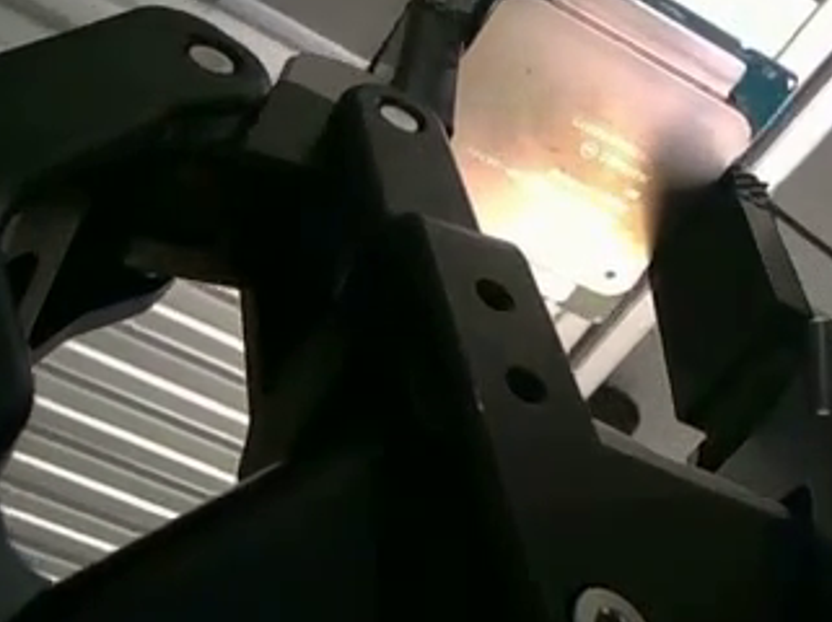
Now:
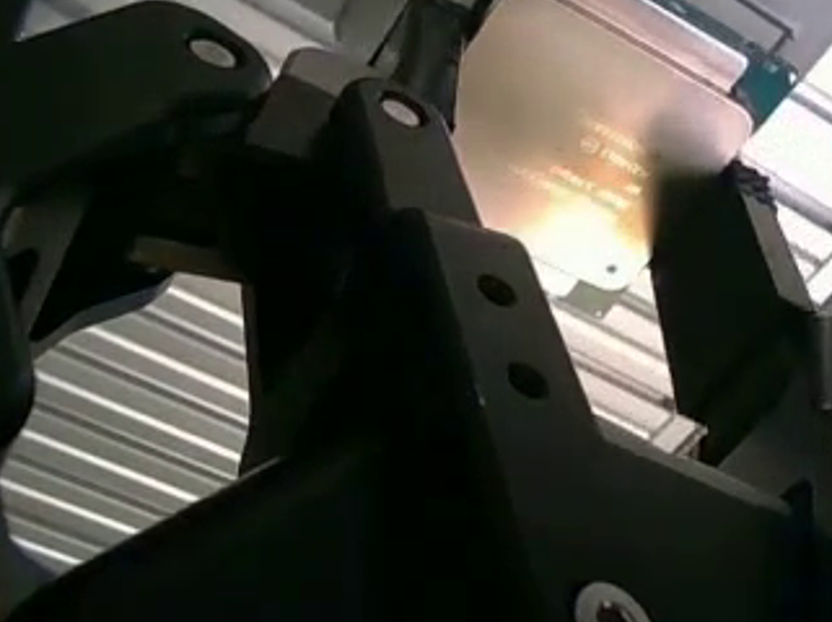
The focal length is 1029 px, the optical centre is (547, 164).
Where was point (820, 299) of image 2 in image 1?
hidden
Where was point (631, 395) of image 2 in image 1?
hidden
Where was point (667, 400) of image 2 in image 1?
hidden
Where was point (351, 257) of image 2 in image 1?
on the gripper
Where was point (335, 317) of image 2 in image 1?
on the gripper
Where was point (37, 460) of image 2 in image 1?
out of view
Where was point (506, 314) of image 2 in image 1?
on the gripper
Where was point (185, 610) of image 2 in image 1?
on the gripper
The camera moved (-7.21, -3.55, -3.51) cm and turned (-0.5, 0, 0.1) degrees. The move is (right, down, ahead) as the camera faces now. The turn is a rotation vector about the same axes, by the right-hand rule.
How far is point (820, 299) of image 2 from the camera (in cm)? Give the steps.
Same point in image 1: hidden, so can't triangulate
Depth by eye ≈ 44.7 cm
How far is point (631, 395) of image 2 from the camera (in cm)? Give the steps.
Same point in image 1: hidden, so can't triangulate
Depth by eye ≈ 47.6 cm
